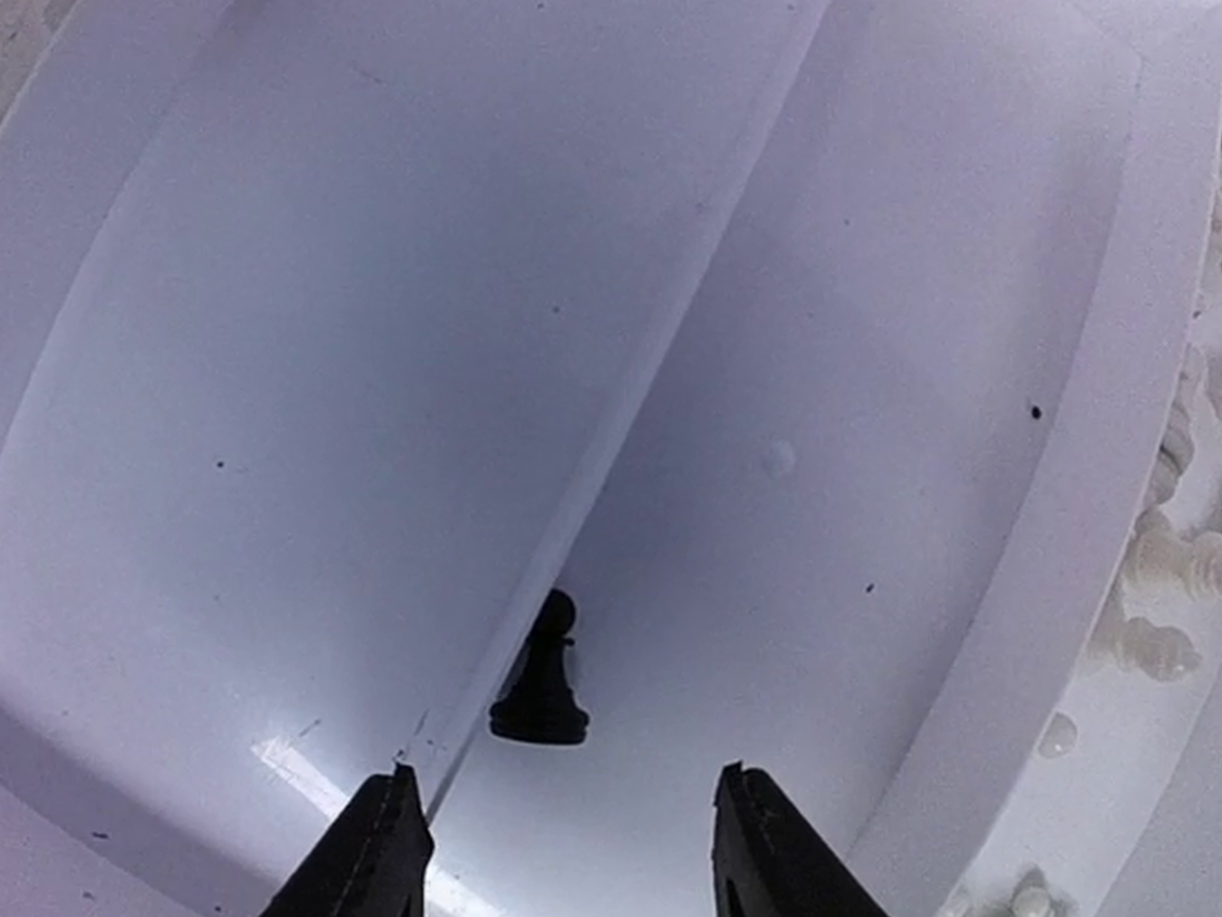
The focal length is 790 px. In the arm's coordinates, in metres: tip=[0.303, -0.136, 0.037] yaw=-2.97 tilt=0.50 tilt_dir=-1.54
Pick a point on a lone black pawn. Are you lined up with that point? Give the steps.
Lone black pawn: at (542, 674)
Going straight down, the gripper lands at: (551, 725)
Gap right in the picture ≈ -0.001 m
Gap up in the picture ≈ 0.009 m
Picture right, in the arm's axes = (cos(yaw), sin(yaw)) = (cos(-2.97), sin(-2.97)) = (-0.985, -0.171)
Picture up, in the arm's axes = (-sin(yaw), cos(yaw)) = (0.171, -0.985)
Move = gap right × picture right + gap up × picture up = -0.001 × (-0.985, -0.171) + 0.009 × (0.171, -0.985) = (0.003, -0.009) m
Target = tip + move = (0.303, -0.136) + (0.003, -0.009) = (0.306, -0.145) m
Length of the move = √(0.003² + (-0.009)²) = 0.009 m
Lined up (within 0.02 m)? 0.009 < 0.02, so yes
